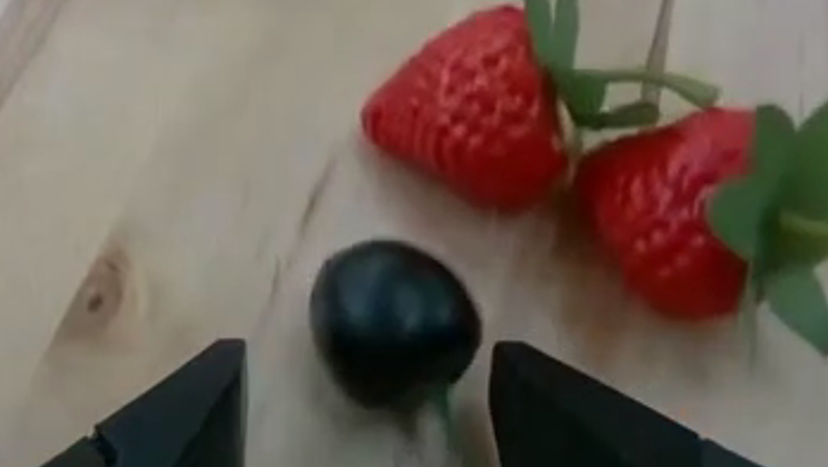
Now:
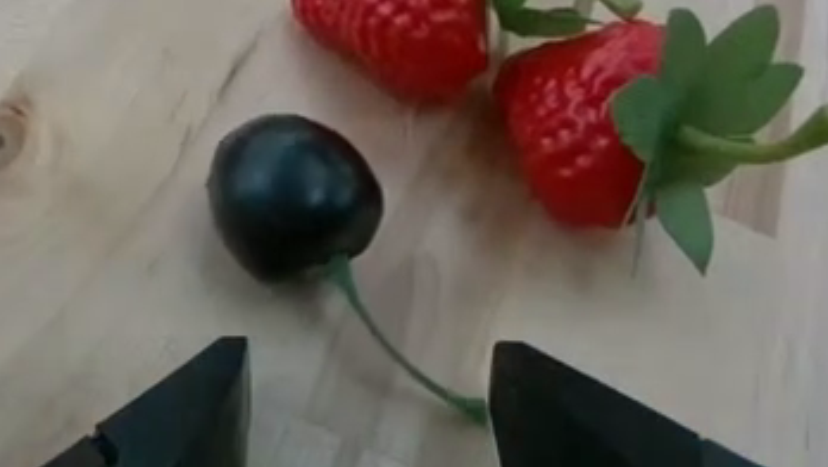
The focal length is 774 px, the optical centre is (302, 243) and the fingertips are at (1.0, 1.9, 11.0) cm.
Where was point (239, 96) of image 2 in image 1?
[322, 225]
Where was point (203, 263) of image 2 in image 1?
[309, 401]
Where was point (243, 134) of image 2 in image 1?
[336, 266]
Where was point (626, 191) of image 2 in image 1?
[732, 287]
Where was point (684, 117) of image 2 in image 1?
[782, 204]
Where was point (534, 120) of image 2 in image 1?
[624, 222]
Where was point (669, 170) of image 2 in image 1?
[774, 257]
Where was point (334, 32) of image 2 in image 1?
[408, 152]
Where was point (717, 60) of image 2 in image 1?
[809, 146]
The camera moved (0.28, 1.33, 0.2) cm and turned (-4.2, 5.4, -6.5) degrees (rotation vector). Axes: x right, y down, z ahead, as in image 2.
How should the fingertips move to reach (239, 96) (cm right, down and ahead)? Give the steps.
In image 1: (322, 225)
Lens distortion: small
With the camera's turn undone = (322, 225) rotated by (4.2, -5.4, 6.5) degrees = (254, 166)
Shift in y = 166 - 96 = 70 px
Pixels from centre = 166 - 243 = -77 px
Depth = (focal length · move down - pixels from centre · move ahead) / shift = (774 · 1.33 - (-77) · 0.2) / 70 = (1029.42 - (-15.4)) / 70 = 1044.82 / 70 = 14.9 cm
Right of the camera = (x - centre x) · depth / focal length = (239 - 302) · 14.9 / 774 = -1.2 cm
Down from the camera = (y - centre y) · depth / focal length = (96 - 243) · 14.9 / 774 = -2.8 cm
From the fingertips = (right, down, depth) - fingertips = (-1.2, -2.8, 14.9) - (1.0, 1.9, 11.0) = (-2.2, -4.7, 3.9) cm
Between the fingers? no
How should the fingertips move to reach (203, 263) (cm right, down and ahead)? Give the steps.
In image 1: (309, 401)
Lens distortion: small
With the camera's turn undone = (309, 401) rotated by (4.2, -5.4, 6.5) degrees = (222, 339)
Shift in y = 339 - 263 = 76 px
Pixels from centre = 339 - 243 = 96 px
Depth = (focal length · move down - pixels from centre · move ahead) / shift = (774 · 1.33 - 96 · 0.2) / 76 = (1029.42 - 19.2) / 76 = 1010.22 / 76 = 13.3 cm
Right of the camera = (x - centre x) · depth / focal length = (203 - 302) · 13.3 / 774 = -1.7 cm
Down from the camera = (y - centre y) · depth / focal length = (263 - 243) · 13.3 / 774 = 0.3 cm
From the fingertips = (right, down, depth) - fingertips = (-1.7, 0.3, 13.3) - (1.0, 1.9, 11.0) = (-2.7, -1.6, 2.3) cm
Between the fingers? no
